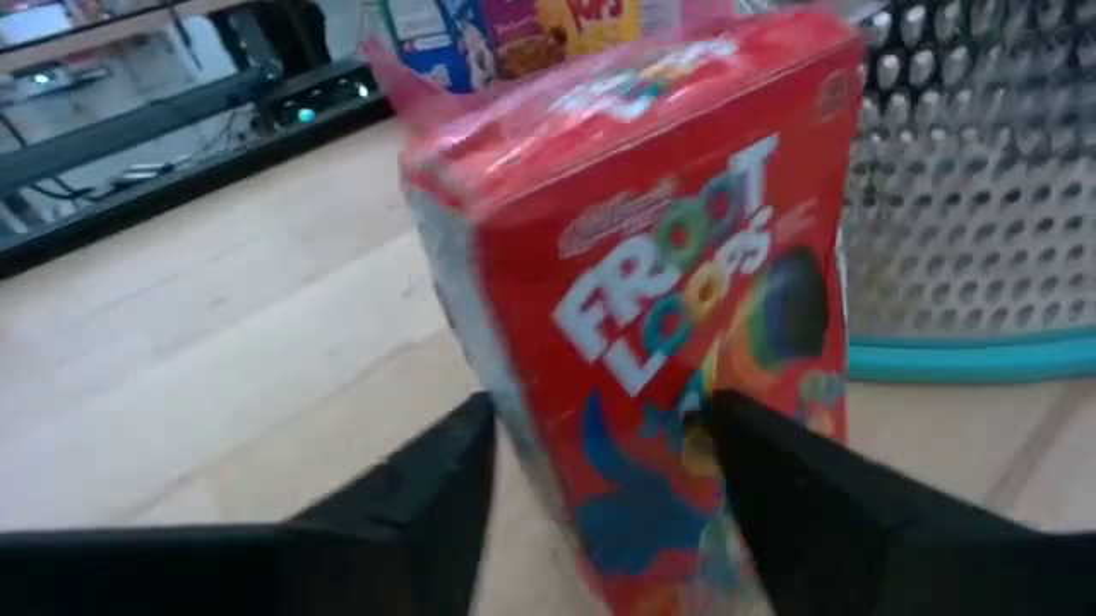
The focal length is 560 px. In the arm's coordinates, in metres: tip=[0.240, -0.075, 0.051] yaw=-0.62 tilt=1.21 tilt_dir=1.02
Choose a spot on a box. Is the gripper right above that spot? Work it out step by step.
Box: at (651, 325)
Where the gripper would land: (604, 410)
Error right in the picture ≈ 0.011 m
Error up in the picture ≈ -0.002 m
Picture right, in the arm's axes = (cos(yaw), sin(yaw)) = (cos(-0.62), sin(-0.62)) = (0.814, -0.581)
Picture up, in the arm's axes = (-sin(yaw), cos(yaw)) = (0.581, 0.814)
Move = error right * picture right + error up * picture up = 0.011 * (0.814, -0.581) + (-0.002) * (0.581, 0.814) = (0.008, -0.008) m
Target = tip + move = (0.240, -0.075) + (0.008, -0.008) = (0.248, -0.083) m
Length of the move = sqrt(0.008^2 + (-0.008)^2) = 0.011 m
Lined up (within 0.02 m)? 0.011 < 0.02, so yes
